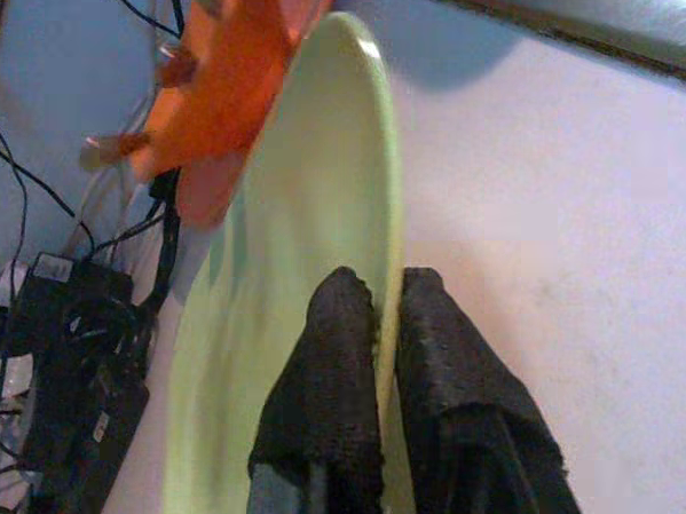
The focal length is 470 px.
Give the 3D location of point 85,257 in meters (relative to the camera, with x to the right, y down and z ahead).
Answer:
(-0.314, 0.000, 0.561)

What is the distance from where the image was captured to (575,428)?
0.101 m

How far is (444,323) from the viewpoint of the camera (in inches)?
2.94

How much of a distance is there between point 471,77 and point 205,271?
0.574 feet

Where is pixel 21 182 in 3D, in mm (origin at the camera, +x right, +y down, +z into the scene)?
(-352, -81, 503)

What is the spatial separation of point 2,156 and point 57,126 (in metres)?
0.069

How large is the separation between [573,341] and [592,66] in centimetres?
7.2

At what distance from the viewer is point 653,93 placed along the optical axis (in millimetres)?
106

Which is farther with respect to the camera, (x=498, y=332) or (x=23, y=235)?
(x=23, y=235)

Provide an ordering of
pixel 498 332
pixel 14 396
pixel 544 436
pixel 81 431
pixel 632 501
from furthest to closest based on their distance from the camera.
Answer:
pixel 14 396
pixel 81 431
pixel 498 332
pixel 632 501
pixel 544 436

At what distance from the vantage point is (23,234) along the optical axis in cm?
54.2

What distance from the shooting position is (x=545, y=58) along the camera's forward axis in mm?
133

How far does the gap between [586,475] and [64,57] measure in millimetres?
519

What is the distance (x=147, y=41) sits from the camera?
1.465 feet

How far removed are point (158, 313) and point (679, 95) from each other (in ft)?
1.358

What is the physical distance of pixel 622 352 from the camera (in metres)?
0.097

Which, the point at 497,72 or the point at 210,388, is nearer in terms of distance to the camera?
the point at 497,72

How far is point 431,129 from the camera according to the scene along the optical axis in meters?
0.162

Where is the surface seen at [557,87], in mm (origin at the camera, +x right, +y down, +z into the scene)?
(59, -46, 127)

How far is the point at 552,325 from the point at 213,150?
0.227m

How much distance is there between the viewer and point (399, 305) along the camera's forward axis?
85mm

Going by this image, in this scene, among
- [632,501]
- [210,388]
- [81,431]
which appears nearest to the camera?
[632,501]

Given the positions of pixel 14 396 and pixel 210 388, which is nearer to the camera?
pixel 210 388
